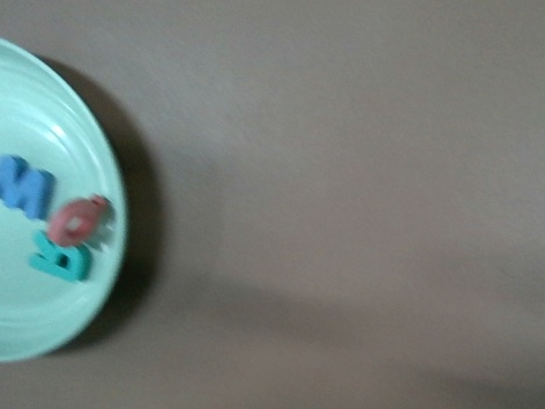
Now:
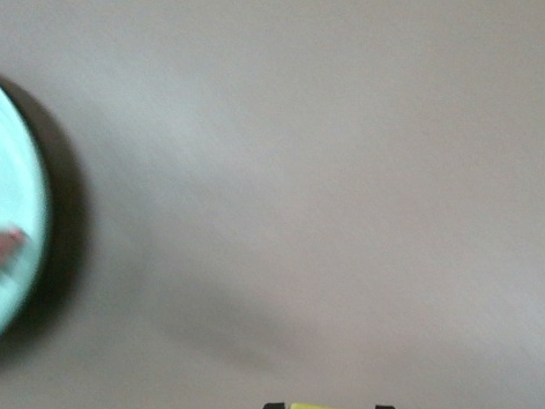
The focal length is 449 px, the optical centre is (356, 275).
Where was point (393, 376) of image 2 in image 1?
[472, 249]
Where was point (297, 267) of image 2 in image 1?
[357, 167]
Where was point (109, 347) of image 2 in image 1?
[207, 284]
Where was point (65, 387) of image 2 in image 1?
[180, 328]
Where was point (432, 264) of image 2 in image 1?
[487, 131]
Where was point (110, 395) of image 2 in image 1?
[220, 326]
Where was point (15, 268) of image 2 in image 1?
[108, 233]
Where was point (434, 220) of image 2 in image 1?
[481, 86]
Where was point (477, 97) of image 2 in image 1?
out of view
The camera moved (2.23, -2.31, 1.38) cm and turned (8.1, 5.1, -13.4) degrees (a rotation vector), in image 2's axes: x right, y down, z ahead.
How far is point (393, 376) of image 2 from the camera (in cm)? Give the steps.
Same point in image 1: (472, 249)
Lens distortion: small
Without the rotation = (472, 249) rotated by (-8.1, -5.1, 13.4) degrees = (427, 335)
Parallax in y = 335 - 376 = -41 px
Pixels from centre = 335 - 275 = 60 px
Depth = (focal length * move down - pixels from centre * move ahead) / parallax = (449 * (-2.31) - 60 * 1.38) / (-41) = (-1037.19 - 82.8) / (-41) = -1119.99 / (-41) = 27.3 cm
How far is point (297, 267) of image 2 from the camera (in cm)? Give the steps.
Same point in image 1: (357, 167)
Lens distortion: small
Without the rotation = (357, 167) rotated by (-8.1, -5.1, 13.4) degrees = (335, 230)
Parallax in x = 335 - 297 = 38 px
Pixels from centre = 335 - 356 = -21 px
Depth = (focal length * move right - pixels from centre * move ahead) / parallax = (449 * 2.23 - (-21) * 1.38) / 38 = (1001.27 - (-28.98)) / 38 = 1030.25 / 38 = 27.1 cm
